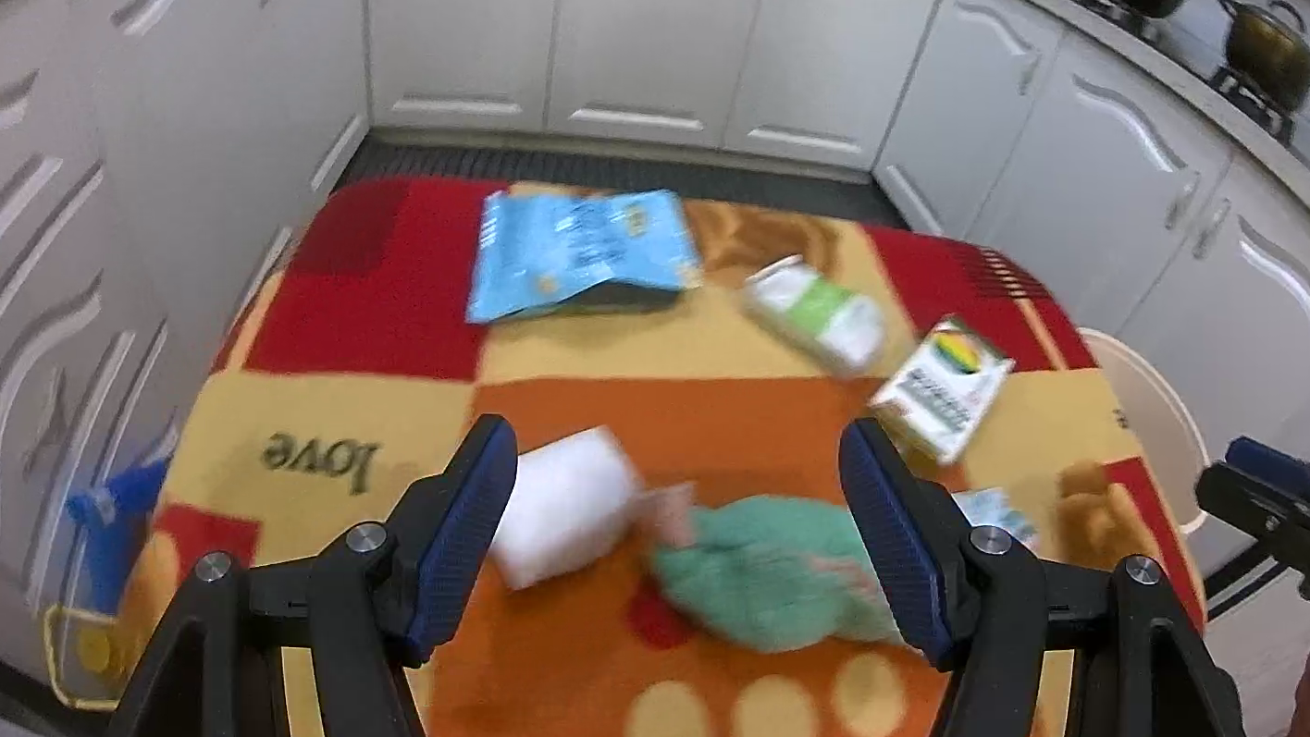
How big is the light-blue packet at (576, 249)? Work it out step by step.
True size: about 12.1 cm
Endpoints: (476, 258), (692, 240)
Size in the image = sqrt((692 - 476)^2 + (258 - 240)^2) = 217 px
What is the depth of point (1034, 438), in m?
0.290
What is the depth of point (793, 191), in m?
1.487
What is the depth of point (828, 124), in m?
1.451
